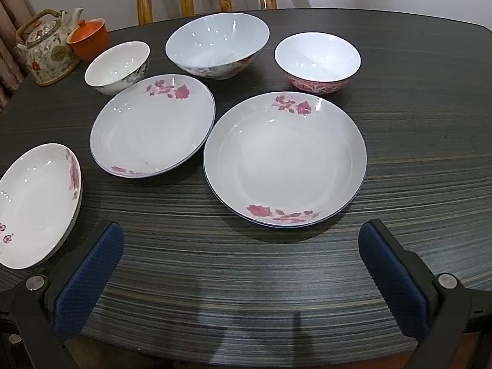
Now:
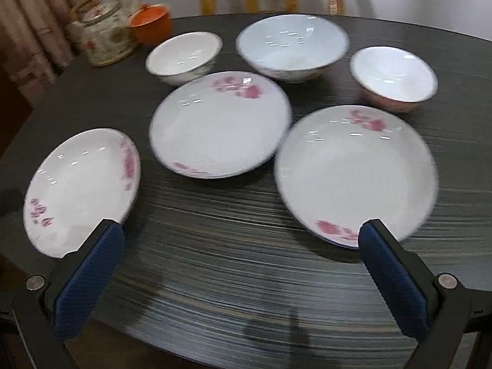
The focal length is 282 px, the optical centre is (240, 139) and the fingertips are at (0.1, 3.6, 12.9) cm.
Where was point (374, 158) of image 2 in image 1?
[301, 140]
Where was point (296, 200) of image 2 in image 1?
[226, 189]
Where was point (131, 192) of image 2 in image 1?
[77, 200]
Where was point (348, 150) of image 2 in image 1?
[275, 136]
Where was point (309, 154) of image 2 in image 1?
[237, 143]
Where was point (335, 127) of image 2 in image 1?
[261, 115]
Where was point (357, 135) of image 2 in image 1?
[283, 120]
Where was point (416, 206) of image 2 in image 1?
[347, 181]
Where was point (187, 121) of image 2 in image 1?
[123, 127]
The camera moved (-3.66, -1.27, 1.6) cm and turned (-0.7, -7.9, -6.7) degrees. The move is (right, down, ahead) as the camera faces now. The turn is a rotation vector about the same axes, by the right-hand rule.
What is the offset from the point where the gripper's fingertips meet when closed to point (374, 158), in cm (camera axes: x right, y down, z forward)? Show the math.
In image 1: (301, 140)
Lens distortion: too large to triangulate
Estimated depth ≈ 29.4 cm
Right of the camera ≈ 15.1 cm
Down from the camera ≈ 2.2 cm
From the fingertips = (right, down, depth) - fingertips = (15.1, 2.2, 29.4) - (0.1, 3.6, 12.9) = (15.0, -1.4, 16.5) cm
Between the fingers? no
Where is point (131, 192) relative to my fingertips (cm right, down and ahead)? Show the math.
In image 1: (77, 200)
Lens distortion: too large to triangulate
Estimated depth ≈ 30.0 cm
Right of the camera ≈ -12.3 cm
Down from the camera ≈ 6.0 cm
From the fingertips = (right, down, depth) - fingertips = (-12.3, 6.0, 30.0) - (0.1, 3.6, 12.9) = (-12.4, 2.4, 17.1) cm
Between the fingers? no
